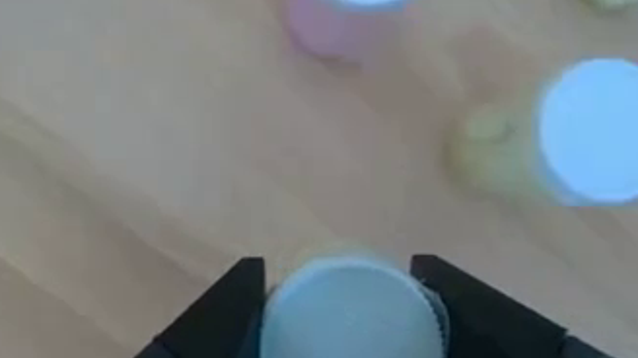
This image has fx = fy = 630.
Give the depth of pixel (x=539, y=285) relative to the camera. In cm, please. 18.0 cm
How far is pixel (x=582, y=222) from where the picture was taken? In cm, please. 18.1 cm
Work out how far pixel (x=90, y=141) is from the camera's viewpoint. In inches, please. 6.6 in
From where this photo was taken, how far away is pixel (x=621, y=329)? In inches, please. 7.2 in
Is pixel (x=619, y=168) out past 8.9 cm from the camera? yes
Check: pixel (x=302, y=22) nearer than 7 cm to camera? no
